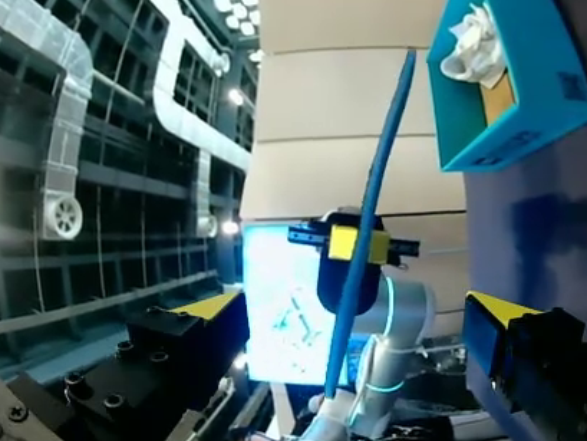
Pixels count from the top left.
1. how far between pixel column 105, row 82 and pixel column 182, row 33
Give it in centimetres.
Approximately 164.7 centimetres
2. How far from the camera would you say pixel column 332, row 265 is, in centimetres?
Approximately 31.5 centimetres
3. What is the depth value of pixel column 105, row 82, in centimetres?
Approximately 334.5 centimetres
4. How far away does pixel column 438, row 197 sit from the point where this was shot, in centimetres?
Approximately 183.8 centimetres
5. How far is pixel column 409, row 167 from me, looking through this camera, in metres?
Approximately 1.964 metres
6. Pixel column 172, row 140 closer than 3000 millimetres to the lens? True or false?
False
